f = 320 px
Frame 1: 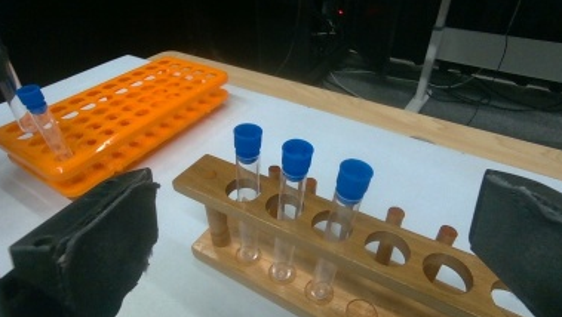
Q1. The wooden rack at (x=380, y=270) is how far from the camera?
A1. 0.16 m.

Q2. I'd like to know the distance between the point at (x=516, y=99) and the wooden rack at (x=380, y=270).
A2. 2.01 m.

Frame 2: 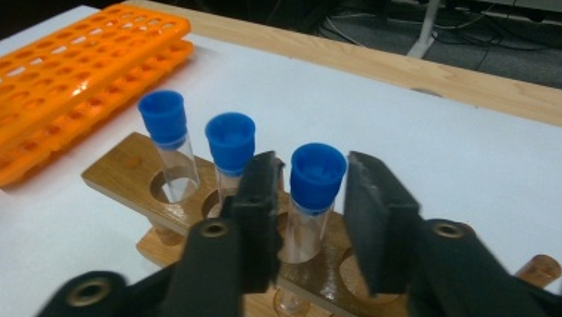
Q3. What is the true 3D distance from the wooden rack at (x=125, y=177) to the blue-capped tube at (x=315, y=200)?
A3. 0.11 m.

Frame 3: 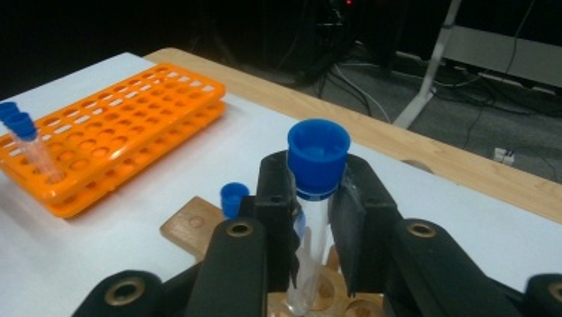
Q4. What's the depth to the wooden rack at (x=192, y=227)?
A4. 0.21 m.

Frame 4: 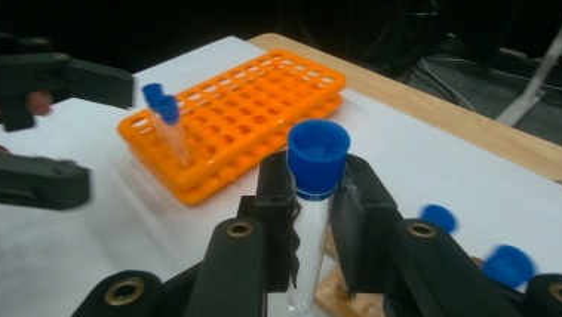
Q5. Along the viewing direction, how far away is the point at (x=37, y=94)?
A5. 0.20 m.

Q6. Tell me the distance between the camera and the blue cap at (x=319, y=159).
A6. 0.08 m.

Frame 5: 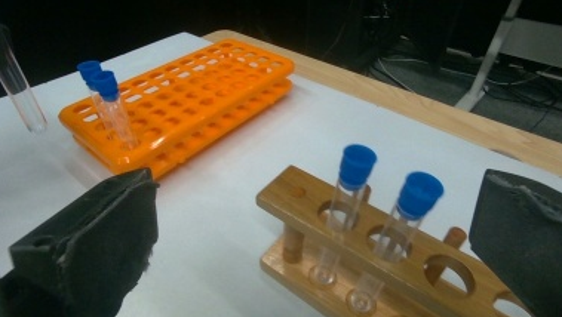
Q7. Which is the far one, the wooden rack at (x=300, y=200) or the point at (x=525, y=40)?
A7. The point at (x=525, y=40).

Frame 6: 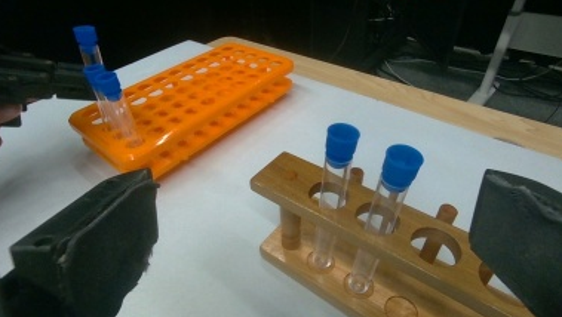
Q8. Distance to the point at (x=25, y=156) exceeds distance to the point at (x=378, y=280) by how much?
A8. 0.15 m.

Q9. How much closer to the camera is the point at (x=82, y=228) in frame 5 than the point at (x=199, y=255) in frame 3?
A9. 0.14 m.

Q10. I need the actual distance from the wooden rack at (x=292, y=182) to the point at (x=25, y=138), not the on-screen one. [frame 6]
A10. 0.39 m.

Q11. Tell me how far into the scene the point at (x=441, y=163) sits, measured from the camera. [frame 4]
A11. 0.35 m.

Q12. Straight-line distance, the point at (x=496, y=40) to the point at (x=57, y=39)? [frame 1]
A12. 1.72 m.

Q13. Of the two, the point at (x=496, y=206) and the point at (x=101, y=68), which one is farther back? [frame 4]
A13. The point at (x=496, y=206).

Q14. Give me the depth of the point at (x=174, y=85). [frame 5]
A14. 0.36 m.

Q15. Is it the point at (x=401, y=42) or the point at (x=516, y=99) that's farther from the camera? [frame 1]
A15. The point at (x=401, y=42).

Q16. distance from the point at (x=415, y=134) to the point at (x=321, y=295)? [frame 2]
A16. 0.21 m.

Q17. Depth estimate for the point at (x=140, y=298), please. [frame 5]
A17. 0.23 m.

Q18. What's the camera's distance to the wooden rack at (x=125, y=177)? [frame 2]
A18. 0.15 m.

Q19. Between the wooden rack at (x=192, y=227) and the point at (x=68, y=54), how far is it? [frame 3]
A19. 1.23 m.

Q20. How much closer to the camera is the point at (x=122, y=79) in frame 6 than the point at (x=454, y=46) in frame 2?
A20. 1.06 m.

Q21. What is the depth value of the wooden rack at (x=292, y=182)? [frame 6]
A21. 0.19 m.

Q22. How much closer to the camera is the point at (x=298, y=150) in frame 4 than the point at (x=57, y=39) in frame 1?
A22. 1.02 m.

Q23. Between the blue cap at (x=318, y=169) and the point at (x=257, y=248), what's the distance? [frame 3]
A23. 0.03 m.

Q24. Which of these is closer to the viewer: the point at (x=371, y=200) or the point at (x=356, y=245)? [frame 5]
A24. The point at (x=356, y=245).

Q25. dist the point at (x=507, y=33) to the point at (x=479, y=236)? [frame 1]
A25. 1.94 m.

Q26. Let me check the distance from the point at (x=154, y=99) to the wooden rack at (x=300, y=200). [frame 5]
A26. 0.23 m.

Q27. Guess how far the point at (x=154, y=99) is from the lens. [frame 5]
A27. 0.34 m.

